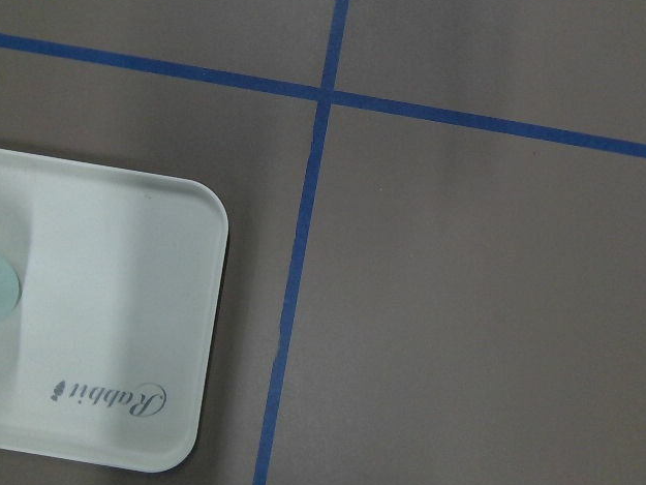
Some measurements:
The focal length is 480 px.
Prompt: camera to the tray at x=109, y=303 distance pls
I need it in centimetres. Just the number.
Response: 36.7

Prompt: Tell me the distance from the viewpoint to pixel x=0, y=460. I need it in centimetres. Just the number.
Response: 37.7

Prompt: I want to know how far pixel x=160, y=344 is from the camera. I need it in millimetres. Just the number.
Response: 370

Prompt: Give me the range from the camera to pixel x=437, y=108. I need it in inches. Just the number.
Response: 14.3

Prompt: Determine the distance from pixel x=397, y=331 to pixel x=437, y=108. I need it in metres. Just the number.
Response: 0.175

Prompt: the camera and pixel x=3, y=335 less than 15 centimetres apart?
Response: nope

